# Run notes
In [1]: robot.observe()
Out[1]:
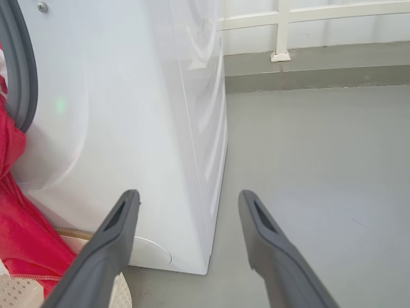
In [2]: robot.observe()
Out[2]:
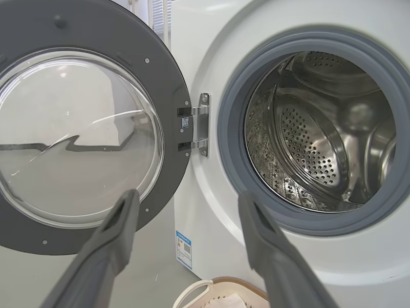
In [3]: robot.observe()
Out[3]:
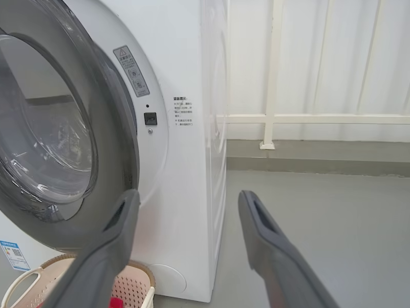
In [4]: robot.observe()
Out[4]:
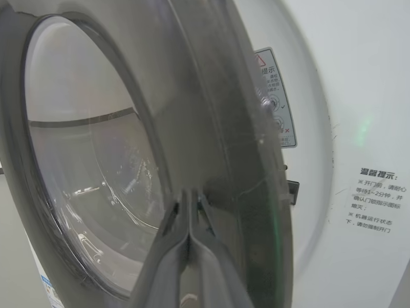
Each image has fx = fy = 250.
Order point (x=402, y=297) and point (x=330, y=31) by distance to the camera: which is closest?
Point (x=330, y=31)
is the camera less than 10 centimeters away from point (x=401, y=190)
No
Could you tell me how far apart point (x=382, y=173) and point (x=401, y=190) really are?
1.4 centimeters
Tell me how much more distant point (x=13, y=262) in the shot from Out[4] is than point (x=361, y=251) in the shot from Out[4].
49.9 centimeters
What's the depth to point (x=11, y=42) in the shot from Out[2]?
30.2 centimeters
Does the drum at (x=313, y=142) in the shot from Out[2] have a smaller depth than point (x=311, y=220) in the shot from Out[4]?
No
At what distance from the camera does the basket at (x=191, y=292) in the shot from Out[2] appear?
50.1 centimeters
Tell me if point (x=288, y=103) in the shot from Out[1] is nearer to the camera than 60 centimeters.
No
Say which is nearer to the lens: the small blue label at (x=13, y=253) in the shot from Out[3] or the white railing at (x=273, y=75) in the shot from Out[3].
The small blue label
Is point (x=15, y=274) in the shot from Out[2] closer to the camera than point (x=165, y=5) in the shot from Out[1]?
No
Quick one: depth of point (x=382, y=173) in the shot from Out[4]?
16.8 centimeters
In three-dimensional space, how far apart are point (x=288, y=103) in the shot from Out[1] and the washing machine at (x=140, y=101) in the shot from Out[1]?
72.0 centimeters
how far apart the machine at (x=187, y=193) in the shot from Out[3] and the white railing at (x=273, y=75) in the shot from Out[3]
81.8 centimeters
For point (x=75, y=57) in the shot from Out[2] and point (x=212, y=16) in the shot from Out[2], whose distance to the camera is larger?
Point (x=212, y=16) in the shot from Out[2]
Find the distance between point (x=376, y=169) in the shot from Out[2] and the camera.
65.0 centimeters
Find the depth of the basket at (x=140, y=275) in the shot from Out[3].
49.9 centimeters
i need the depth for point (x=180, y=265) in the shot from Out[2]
73.6 centimeters
